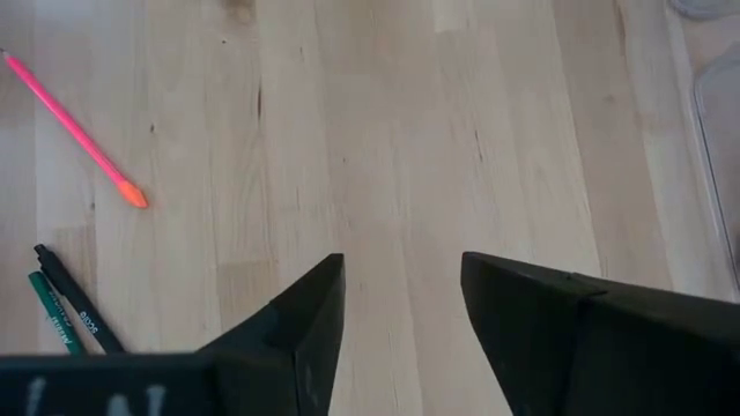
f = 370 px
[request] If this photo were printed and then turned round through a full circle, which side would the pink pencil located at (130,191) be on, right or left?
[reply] Left
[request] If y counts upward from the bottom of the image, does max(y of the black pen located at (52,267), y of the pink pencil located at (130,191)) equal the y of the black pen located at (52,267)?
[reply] No
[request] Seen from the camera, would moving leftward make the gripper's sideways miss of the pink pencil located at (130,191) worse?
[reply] No
